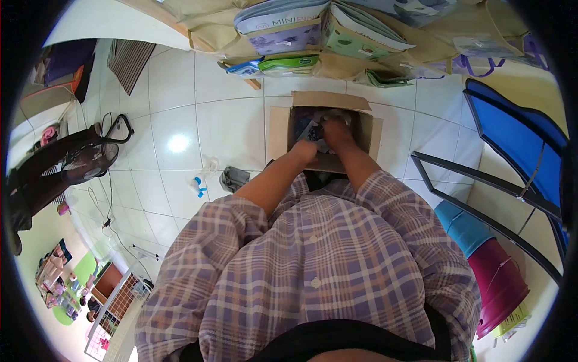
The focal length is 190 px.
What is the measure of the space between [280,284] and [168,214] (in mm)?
1061

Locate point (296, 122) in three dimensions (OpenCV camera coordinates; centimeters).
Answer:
(2.3, -23.0, 62.8)

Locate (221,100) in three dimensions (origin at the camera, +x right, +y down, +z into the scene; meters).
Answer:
(-0.273, -0.345, 0.641)

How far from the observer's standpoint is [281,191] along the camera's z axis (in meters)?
0.412

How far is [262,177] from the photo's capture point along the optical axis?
0.379 m

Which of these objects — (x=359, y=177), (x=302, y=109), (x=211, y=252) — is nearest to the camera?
(x=211, y=252)

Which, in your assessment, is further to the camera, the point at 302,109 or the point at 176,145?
the point at 176,145

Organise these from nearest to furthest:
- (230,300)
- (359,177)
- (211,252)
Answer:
(230,300)
(211,252)
(359,177)

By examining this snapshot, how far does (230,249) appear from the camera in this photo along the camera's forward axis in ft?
0.800

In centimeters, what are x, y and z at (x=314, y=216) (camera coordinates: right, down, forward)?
(4.0, 4.9, 30.8)

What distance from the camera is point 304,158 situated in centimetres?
44.7

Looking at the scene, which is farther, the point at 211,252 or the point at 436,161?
the point at 436,161

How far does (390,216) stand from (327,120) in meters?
0.365

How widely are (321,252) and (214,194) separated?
71.9 cm

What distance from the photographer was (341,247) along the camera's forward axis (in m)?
0.221

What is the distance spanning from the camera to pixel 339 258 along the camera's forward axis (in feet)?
0.680

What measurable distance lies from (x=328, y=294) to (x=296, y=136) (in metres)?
0.544

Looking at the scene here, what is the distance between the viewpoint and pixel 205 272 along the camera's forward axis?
0.189 metres

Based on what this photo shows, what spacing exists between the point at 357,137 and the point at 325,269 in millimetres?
510

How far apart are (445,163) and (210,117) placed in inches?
43.87

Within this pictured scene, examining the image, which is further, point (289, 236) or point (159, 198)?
point (159, 198)

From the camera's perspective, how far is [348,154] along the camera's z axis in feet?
1.494

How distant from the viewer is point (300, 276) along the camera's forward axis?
0.693 ft
